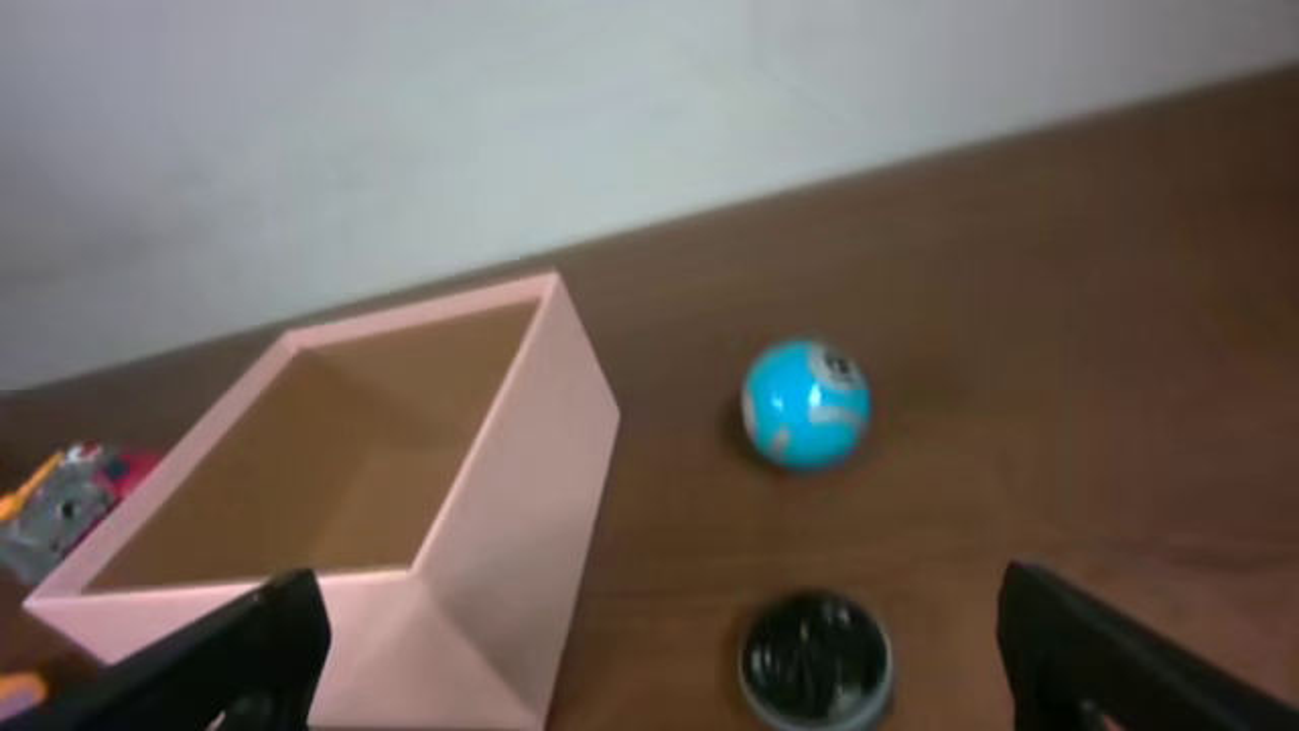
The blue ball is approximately 5.7 cm in width.
